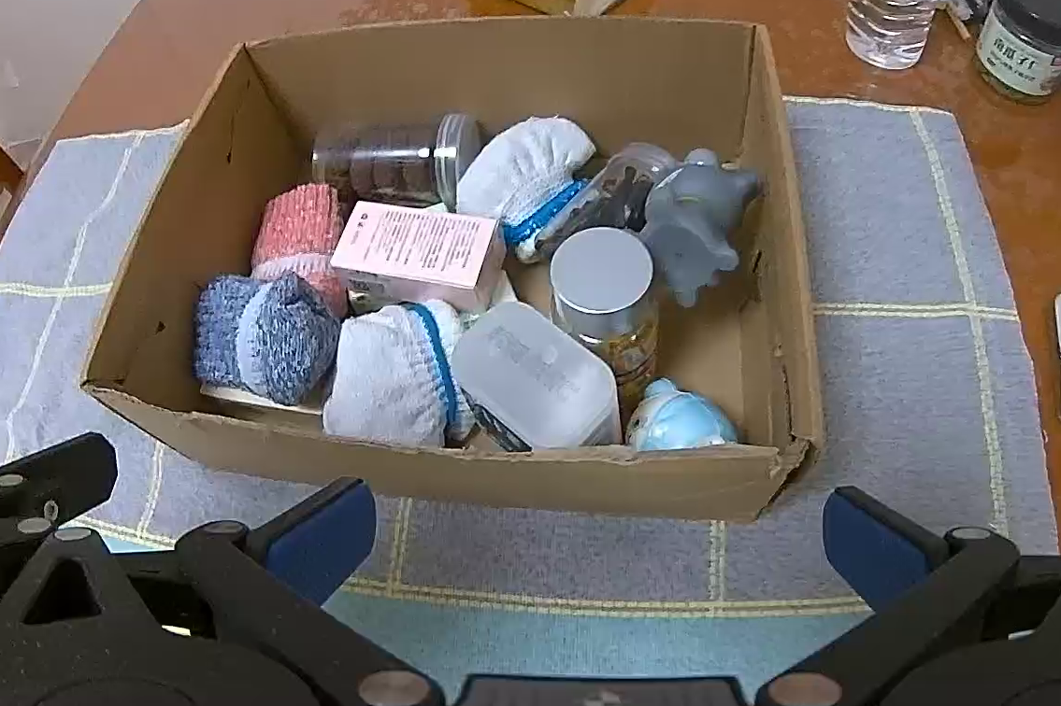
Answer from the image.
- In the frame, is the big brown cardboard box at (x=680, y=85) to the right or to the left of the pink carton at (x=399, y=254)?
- Right.
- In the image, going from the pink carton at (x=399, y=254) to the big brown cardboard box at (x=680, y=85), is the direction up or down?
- Up.
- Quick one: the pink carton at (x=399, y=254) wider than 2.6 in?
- Nope.
